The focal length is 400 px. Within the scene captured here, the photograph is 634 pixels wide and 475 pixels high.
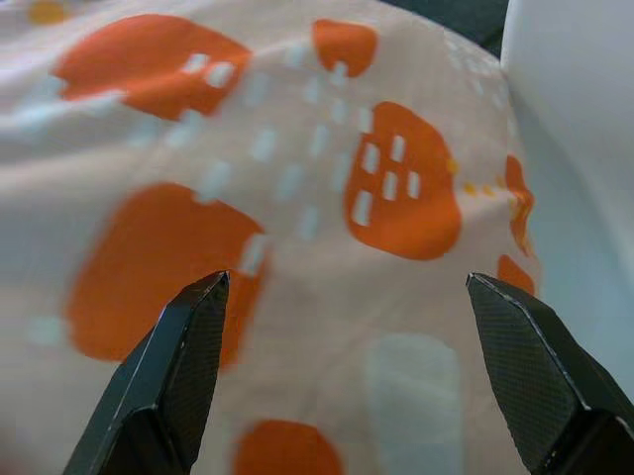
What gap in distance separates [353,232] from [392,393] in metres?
0.061

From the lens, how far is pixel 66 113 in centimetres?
12.4

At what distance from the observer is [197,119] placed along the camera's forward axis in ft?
0.465

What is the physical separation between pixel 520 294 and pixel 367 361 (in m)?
0.065

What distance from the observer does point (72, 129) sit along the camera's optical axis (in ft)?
0.403

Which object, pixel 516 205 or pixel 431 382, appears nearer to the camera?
pixel 431 382

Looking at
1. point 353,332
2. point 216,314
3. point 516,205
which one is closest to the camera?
point 216,314

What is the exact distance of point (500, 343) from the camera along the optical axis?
9.5cm

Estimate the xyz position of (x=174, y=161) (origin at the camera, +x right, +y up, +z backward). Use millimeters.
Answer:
(-48, 23, -132)

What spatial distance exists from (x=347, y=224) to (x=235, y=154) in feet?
0.168

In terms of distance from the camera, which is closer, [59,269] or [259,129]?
[59,269]

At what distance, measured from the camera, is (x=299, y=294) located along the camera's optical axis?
0.458 ft

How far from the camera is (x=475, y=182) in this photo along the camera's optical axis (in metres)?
0.213

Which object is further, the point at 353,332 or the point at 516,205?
the point at 516,205

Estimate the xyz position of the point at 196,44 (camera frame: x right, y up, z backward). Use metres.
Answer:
(-0.048, 0.073, -0.154)

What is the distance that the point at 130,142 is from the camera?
0.128 m

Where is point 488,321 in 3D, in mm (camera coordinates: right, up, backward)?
(43, -23, -102)

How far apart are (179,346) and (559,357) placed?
71mm

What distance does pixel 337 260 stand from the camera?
15.1 centimetres

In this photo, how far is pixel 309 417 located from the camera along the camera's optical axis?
0.424 feet

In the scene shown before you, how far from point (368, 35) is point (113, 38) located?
119 millimetres

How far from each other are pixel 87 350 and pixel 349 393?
0.081m

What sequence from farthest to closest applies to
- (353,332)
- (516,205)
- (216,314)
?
(516,205) > (353,332) > (216,314)
